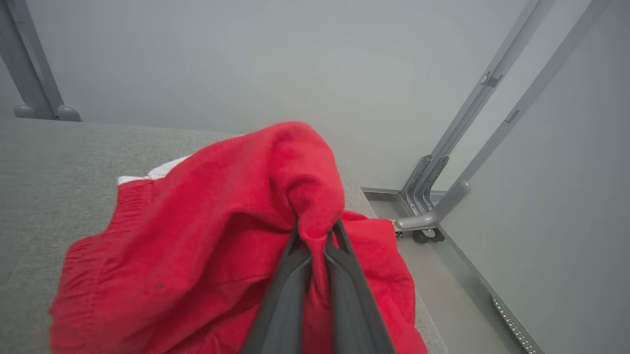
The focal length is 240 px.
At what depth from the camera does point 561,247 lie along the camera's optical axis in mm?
473

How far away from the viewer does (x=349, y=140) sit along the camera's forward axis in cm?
71.0

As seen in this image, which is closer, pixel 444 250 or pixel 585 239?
pixel 585 239

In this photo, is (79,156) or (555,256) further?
(555,256)

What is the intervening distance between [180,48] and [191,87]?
0.08 meters

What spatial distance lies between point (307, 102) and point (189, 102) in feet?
0.90

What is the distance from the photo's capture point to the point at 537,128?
53.3 cm

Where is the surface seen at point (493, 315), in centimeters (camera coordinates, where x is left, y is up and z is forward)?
(-48.7, -33.1, 64.9)

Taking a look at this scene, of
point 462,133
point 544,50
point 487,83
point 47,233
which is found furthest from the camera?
point 462,133

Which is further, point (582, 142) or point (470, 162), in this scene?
point (470, 162)

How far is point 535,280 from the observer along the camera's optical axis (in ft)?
1.68

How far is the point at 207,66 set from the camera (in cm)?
51.0

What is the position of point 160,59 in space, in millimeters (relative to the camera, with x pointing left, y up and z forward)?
(316, 275, 483)

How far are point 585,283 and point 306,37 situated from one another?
2.397 ft

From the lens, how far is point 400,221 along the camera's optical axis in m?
0.76

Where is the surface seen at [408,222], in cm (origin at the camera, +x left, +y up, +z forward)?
(-29.4, -8.7, 77.4)

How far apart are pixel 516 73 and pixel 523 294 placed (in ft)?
1.79

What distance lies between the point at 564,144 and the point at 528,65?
0.777ft

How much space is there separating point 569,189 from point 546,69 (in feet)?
0.89

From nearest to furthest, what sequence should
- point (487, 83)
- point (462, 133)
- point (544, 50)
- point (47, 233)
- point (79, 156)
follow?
point (47, 233), point (79, 156), point (544, 50), point (487, 83), point (462, 133)

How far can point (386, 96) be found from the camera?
2.091 feet

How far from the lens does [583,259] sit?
17.19 inches

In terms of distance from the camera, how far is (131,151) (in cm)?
26.8
